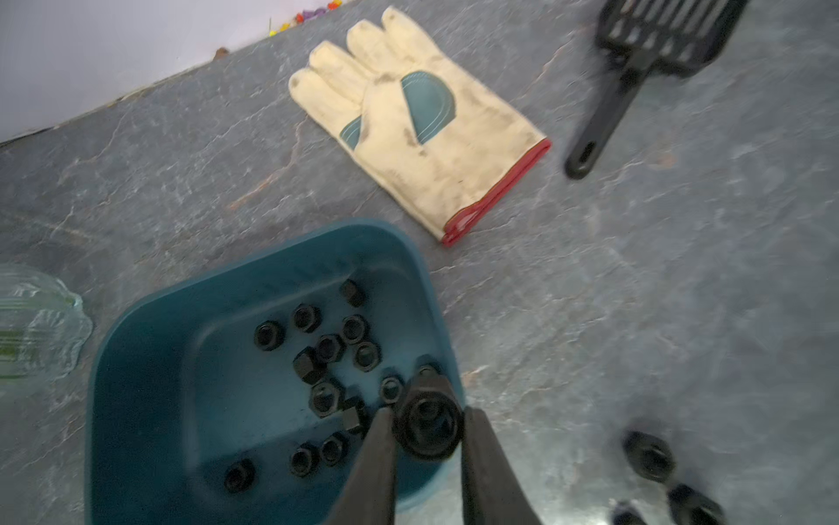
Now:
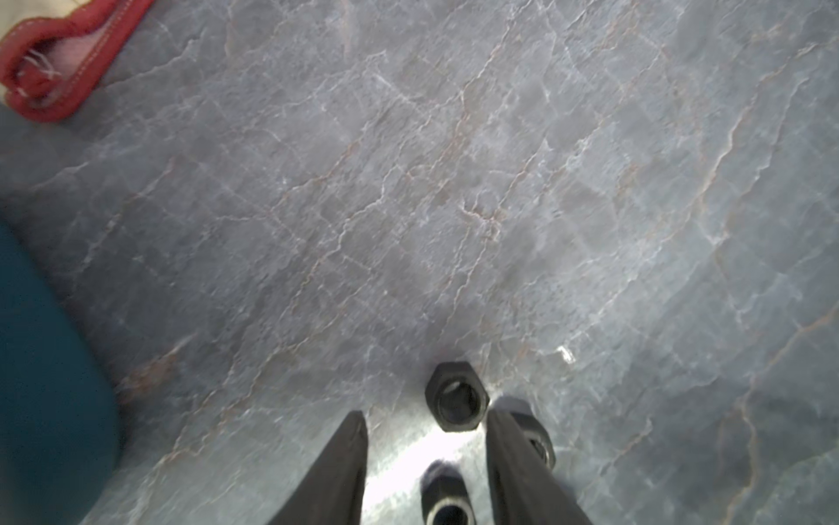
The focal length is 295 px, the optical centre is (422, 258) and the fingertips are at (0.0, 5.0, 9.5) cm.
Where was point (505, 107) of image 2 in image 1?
[693, 279]
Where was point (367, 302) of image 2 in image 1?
[589, 377]
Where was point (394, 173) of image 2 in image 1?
[615, 304]
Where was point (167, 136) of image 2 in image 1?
[493, 260]
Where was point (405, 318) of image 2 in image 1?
[613, 394]
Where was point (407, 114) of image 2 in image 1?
[626, 273]
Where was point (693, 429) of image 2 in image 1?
out of view
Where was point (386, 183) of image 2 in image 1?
[609, 308]
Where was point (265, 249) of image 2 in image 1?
[533, 329]
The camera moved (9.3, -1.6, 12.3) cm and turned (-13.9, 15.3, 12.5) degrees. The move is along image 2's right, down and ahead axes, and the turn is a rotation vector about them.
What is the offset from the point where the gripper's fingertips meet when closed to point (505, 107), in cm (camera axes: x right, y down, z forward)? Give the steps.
In image 1: (693, 279)
Lens distortion: small
Without the rotation = (693, 279) rotated by (13.9, -15.3, -12.5) degrees = (572, 166)
Disparity in x = 572 - 505 = 67 px
Pixels from centre = 572 - 422 = 150 px
Depth = (focal length · move right - pixels from centre · move ahead) / disparity = (295 · 9.3 - 150 · 12.3) / 67 = (2743.5 - 1845) / 67 = 898.5 / 67 = 13.4 cm
Right of the camera ≈ 3.8 cm
Down from the camera ≈ -6.4 cm
Offset = (right, down, depth) - fingertips = (3.8, -6.4, 13.4) - (0.0, 5.0, 9.5) = (3.8, -11.4, 3.9) cm
Between the fingers? no
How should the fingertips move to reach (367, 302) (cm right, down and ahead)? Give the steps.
In image 1: (589, 377)
Lens distortion: small
Without the rotation = (589, 377) rotated by (13.9, -15.3, -12.5) degrees = (502, 267)
Disparity in x = 502 - 367 = 135 px
Pixels from centre = 502 - 422 = 80 px
Depth = (focal length · move right - pixels from centre · move ahead) / disparity = (295 · 9.3 - 80 · 12.3) / 135 = (2743.5 - 984) / 135 = 1759.5 / 135 = 13.0 cm
Right of the camera = (x - centre x) · depth / focal length = (367 - 422) · 13.0 / 295 = -2.4 cm
Down from the camera = (y - centre y) · depth / focal length = (302 - 258) · 13.0 / 295 = 1.9 cm
Offset = (right, down, depth) - fingertips = (-2.4, 1.9, 13.0) - (0.0, 5.0, 9.5) = (-2.4, -3.1, 3.5) cm
Between the fingers? no
